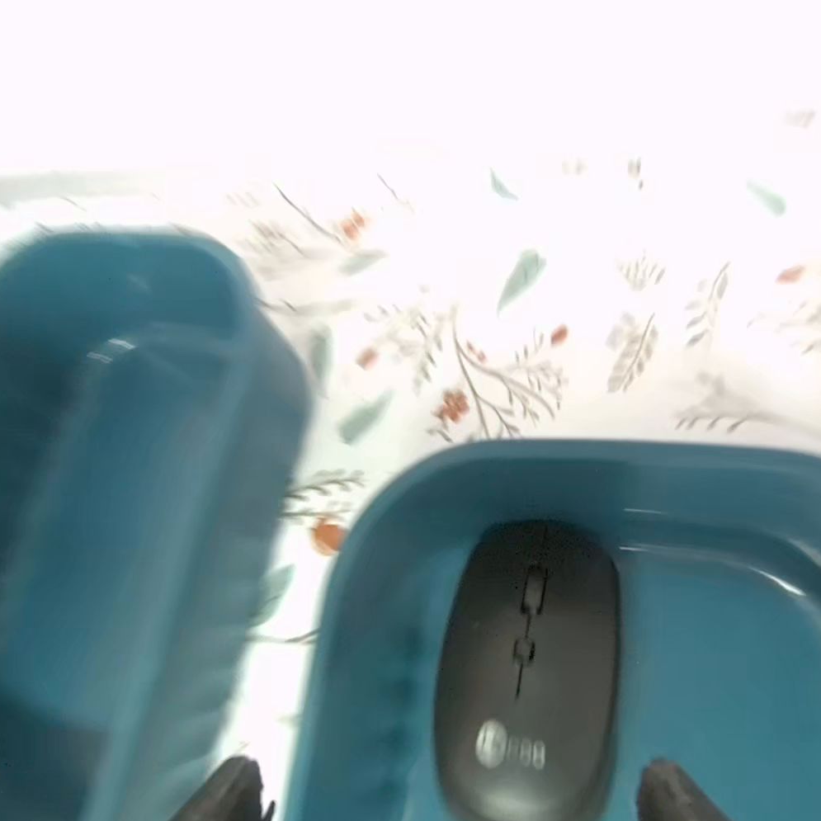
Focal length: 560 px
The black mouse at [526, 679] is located 9.1 cm from the end effector's fingertips.
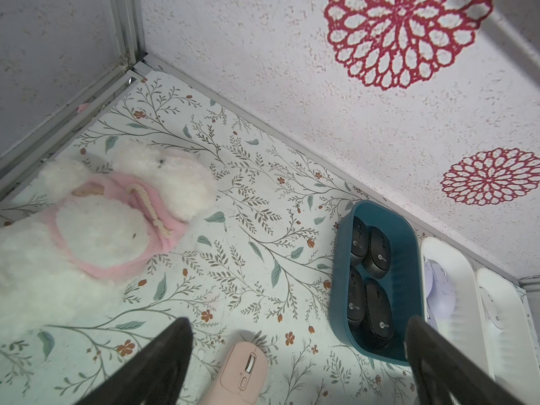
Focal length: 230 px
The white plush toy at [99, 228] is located 16.1 cm from the end effector's fingertips.
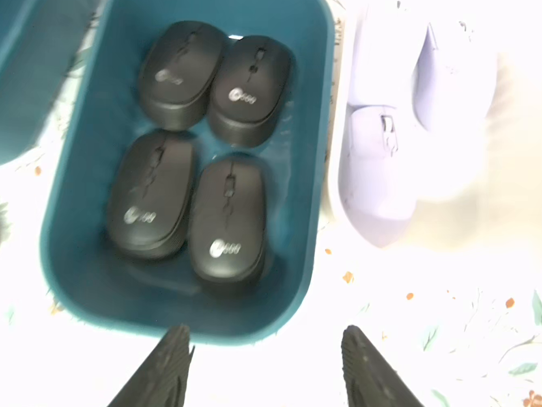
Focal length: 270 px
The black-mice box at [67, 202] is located 15.9 cm from the end effector's fingertips.
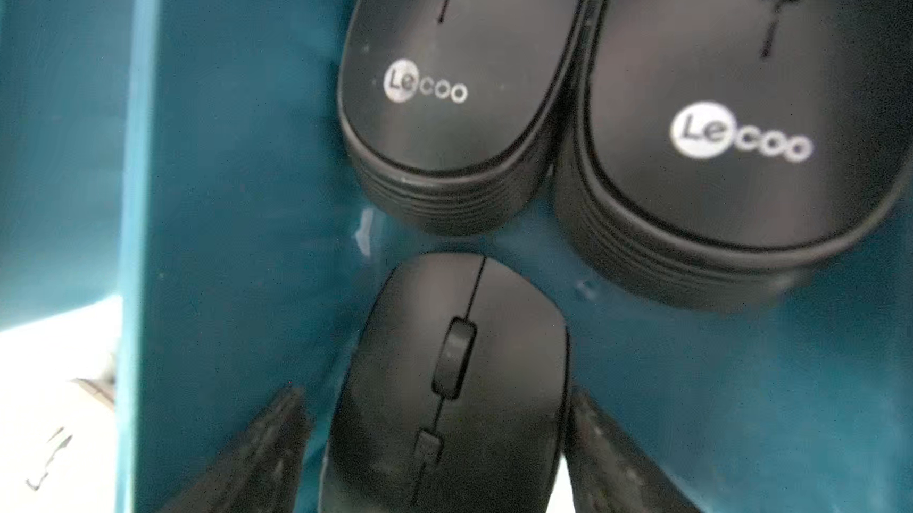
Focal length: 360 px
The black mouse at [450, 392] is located 1.1 cm from the end effector's fingertips.
